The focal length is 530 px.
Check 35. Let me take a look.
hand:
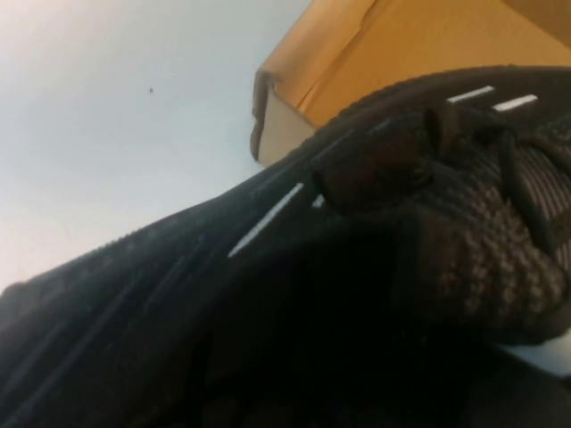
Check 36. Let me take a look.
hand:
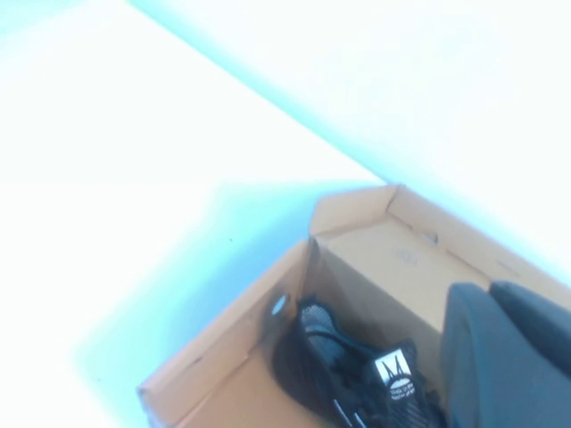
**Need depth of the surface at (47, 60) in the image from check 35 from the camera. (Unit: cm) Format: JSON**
{"answer_cm": 37.4}

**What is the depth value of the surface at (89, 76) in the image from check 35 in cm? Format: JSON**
{"answer_cm": 37.4}

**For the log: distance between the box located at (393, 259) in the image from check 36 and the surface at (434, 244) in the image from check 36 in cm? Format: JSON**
{"answer_cm": 12.4}

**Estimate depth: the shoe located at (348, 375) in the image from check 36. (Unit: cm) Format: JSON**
{"answer_cm": 48.2}

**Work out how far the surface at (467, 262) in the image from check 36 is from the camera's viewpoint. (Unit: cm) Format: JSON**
{"answer_cm": 65.4}

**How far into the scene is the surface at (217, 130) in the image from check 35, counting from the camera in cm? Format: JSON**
{"answer_cm": 37.4}

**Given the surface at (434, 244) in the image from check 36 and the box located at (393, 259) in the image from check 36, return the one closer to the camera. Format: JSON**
{"answer": "box located at (393, 259) in the image from check 36"}

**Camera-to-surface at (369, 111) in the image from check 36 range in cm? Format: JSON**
{"answer_cm": 70.0}

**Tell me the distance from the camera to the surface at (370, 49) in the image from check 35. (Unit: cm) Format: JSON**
{"answer_cm": 39.0}

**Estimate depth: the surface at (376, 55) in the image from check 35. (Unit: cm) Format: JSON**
{"answer_cm": 38.9}

